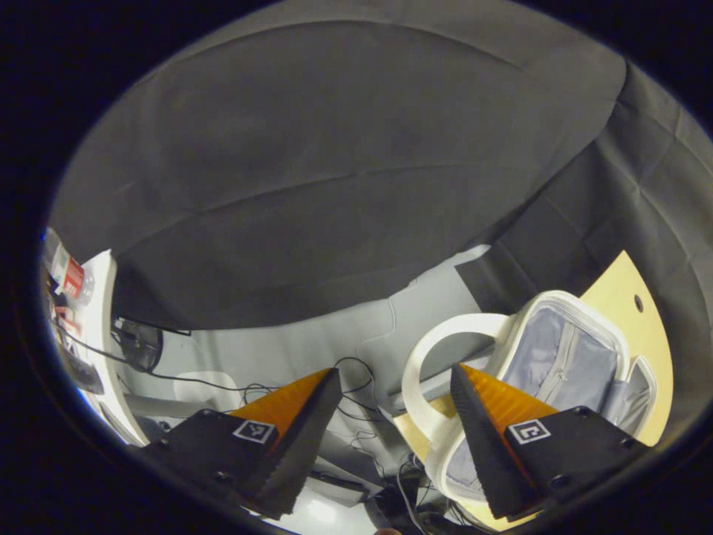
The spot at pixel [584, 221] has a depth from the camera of 69 centimetres.
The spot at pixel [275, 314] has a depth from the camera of 95 centimetres.
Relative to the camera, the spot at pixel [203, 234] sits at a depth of 47 centimetres.
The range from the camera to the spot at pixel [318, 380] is 13 centimetres.
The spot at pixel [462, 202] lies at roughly 71 centimetres from the camera.
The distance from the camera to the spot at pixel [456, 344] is 112 centimetres.
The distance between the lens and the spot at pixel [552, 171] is 67 centimetres.
